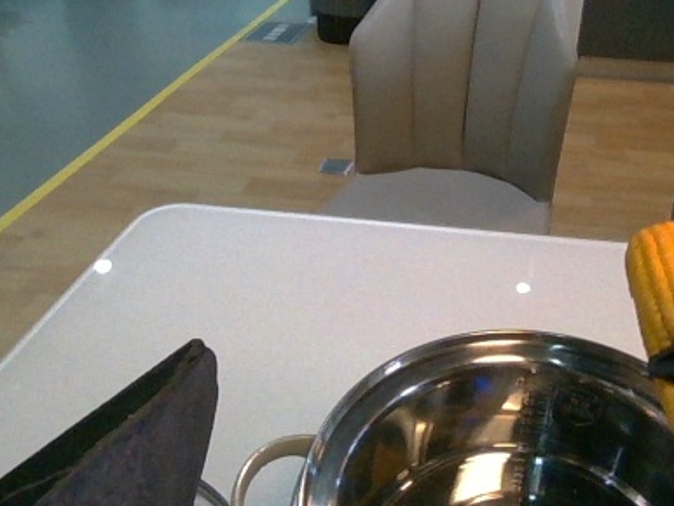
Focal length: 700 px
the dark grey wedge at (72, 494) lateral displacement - 45 millimetres to the left
